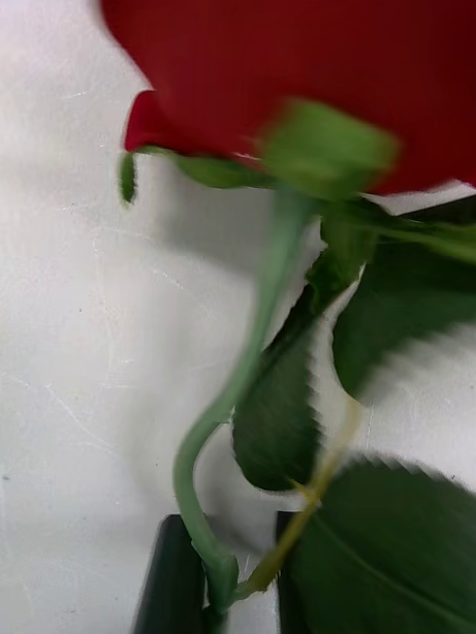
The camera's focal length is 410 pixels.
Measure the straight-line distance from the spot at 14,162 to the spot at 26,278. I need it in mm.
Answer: 28 mm
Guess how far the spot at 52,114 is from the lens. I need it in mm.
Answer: 97 mm
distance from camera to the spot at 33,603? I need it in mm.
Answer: 102 mm
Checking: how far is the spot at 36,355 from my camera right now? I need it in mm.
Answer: 99 mm
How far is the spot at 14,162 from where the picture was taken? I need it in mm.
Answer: 98 mm
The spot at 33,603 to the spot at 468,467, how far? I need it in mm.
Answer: 116 mm
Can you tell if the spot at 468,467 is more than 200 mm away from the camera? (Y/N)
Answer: N
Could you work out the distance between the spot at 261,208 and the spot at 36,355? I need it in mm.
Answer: 66 mm
